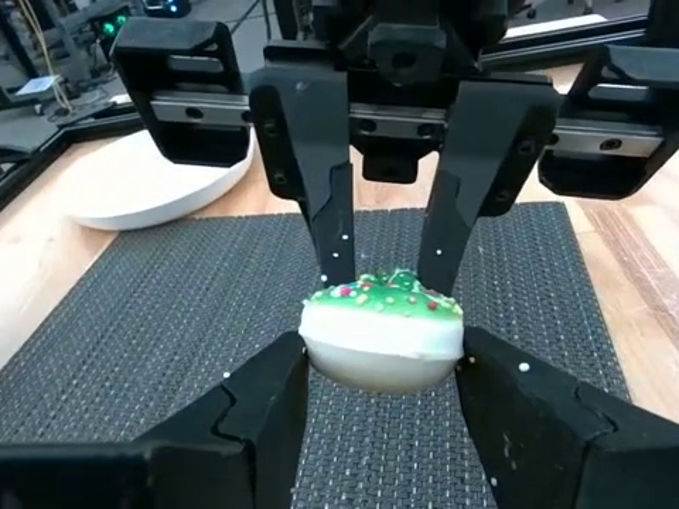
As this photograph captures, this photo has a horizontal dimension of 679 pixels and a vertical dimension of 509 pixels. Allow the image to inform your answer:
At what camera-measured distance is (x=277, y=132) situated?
14.3 centimetres

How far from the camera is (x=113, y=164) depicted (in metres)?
0.48

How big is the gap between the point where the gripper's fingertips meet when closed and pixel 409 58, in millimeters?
85

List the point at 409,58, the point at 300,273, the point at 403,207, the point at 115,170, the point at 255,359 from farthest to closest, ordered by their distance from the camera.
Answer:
the point at 115,170 → the point at 403,207 → the point at 300,273 → the point at 409,58 → the point at 255,359

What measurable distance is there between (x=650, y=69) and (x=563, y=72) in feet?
1.44

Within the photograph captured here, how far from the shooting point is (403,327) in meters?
0.10

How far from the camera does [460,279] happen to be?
0.927ft

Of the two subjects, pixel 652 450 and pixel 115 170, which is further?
pixel 115 170

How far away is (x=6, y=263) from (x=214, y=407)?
42.2cm

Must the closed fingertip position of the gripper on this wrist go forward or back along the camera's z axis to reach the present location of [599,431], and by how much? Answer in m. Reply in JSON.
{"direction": "back", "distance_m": 0.051}

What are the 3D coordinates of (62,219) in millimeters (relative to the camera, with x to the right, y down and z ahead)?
(-266, -33, 436)

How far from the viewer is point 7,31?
145.39 inches

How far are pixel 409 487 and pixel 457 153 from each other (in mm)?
139

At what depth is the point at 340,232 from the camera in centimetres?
13.0

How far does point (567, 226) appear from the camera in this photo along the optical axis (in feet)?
0.99

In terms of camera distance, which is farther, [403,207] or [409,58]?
[403,207]

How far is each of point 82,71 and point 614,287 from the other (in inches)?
187.92

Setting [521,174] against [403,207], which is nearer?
[521,174]

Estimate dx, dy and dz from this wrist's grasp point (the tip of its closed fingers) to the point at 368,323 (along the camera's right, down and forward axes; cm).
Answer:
(-0.3, -0.6, -1.4)

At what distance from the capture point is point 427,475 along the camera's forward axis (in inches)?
7.58

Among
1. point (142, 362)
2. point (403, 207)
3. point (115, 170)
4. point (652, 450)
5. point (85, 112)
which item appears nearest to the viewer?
point (652, 450)

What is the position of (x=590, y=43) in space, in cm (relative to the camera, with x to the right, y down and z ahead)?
(28.4, -23.9, 51.8)

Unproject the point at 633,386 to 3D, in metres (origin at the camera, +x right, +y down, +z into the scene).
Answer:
(0.135, 0.061, 0.209)

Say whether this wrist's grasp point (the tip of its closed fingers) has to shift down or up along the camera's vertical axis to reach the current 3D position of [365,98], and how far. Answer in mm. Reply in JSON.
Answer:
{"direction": "up", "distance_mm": 72}

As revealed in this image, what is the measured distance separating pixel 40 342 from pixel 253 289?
147 millimetres

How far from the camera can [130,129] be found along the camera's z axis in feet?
1.93

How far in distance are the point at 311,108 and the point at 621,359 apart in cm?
19.3
